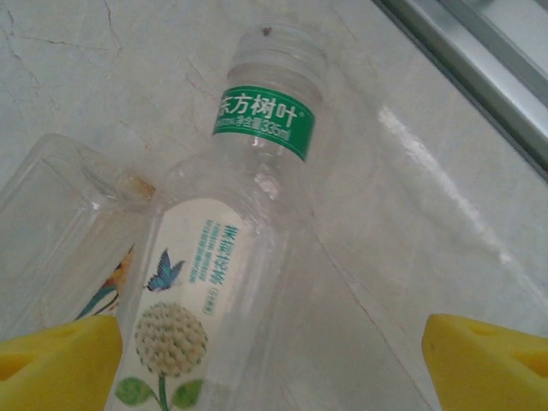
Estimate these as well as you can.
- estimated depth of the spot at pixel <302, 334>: 14.9 cm
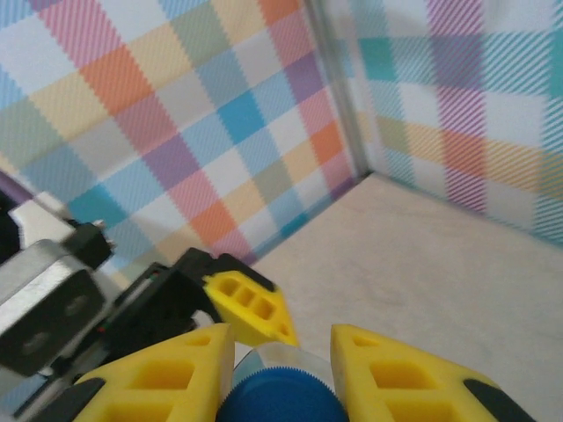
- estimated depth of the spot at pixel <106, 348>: 17.5 cm
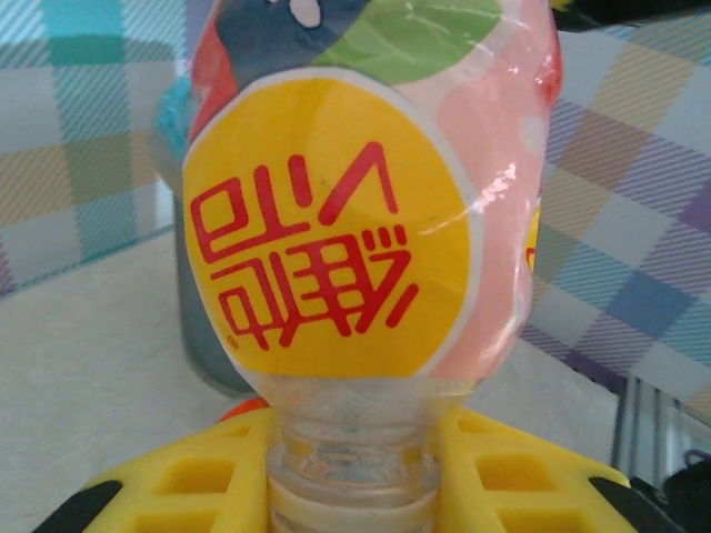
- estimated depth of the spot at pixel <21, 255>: 54.3 cm
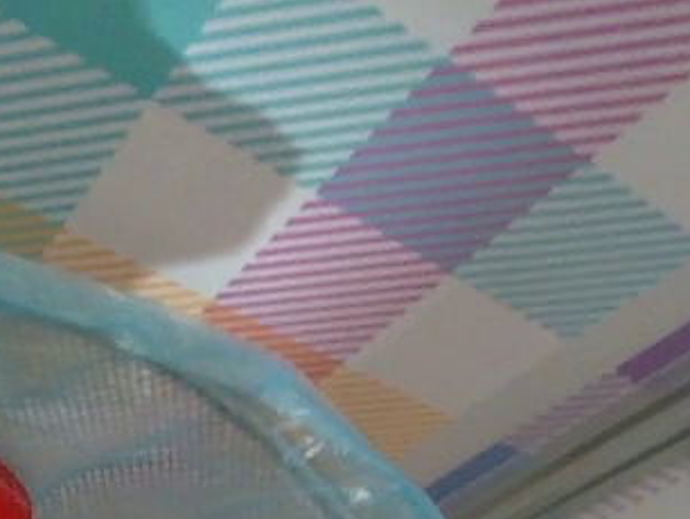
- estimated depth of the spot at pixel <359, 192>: 42.1 cm
